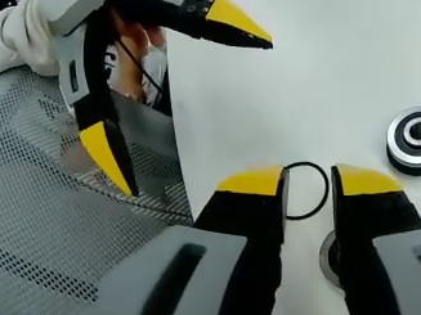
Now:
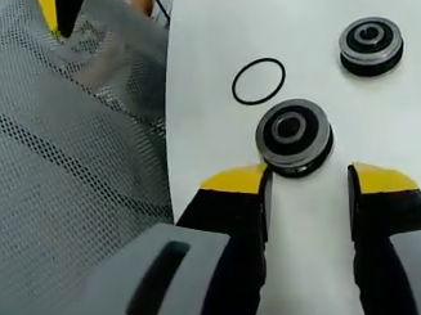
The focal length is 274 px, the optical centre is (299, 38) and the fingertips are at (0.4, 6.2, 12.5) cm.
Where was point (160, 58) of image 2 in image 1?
[167, 149]
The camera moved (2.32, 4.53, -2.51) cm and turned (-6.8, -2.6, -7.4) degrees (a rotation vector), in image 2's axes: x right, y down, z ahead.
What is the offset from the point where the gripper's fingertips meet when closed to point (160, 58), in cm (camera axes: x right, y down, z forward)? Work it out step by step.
Same point in image 1: (167, 149)
Lens distortion: too large to triangulate
Estimated depth ~ 29.7 cm
Right of the camera ~ -16.7 cm
Down from the camera ~ 2.4 cm
From the fingertips = (right, down, depth) - fingertips = (-16.7, 2.4, 29.7) - (0.4, 6.2, 12.5) = (-17.1, -3.8, 17.2) cm
Would closing now pinch that exact spot? no
